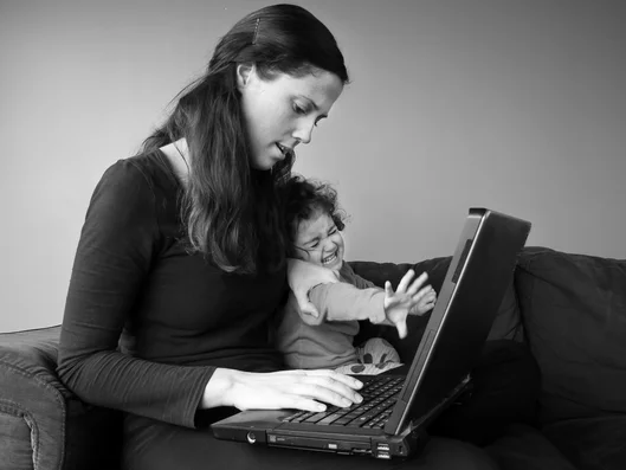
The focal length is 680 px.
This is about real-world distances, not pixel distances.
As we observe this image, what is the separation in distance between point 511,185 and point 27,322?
1772 mm

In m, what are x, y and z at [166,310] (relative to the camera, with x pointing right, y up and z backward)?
(-0.25, -0.13, -1.18)

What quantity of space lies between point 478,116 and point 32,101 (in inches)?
61.9

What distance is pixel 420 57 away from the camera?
93.1 inches

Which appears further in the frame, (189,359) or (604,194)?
(604,194)

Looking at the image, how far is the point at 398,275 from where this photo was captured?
76.5 inches

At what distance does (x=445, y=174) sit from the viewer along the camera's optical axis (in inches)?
92.8

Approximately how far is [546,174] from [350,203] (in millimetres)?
686

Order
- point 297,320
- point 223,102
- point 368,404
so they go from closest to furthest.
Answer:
point 368,404
point 223,102
point 297,320

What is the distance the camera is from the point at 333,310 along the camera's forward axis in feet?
4.88

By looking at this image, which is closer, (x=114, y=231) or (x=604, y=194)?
(x=114, y=231)

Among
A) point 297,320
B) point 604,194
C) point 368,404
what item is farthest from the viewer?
point 604,194

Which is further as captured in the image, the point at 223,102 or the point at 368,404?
the point at 223,102

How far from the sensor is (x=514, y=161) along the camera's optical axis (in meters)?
2.35

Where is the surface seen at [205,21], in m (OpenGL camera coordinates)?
(-0.38, 0.75, -2.40)

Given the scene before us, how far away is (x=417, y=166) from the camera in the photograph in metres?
2.36

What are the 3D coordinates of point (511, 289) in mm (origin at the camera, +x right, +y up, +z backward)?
(560, -153, -1899)

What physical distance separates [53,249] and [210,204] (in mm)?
1436

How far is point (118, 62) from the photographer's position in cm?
240

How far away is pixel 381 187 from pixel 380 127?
212 mm

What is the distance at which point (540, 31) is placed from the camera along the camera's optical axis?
2351 millimetres

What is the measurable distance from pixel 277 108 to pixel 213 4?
1.33 m

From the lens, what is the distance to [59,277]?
2422 mm
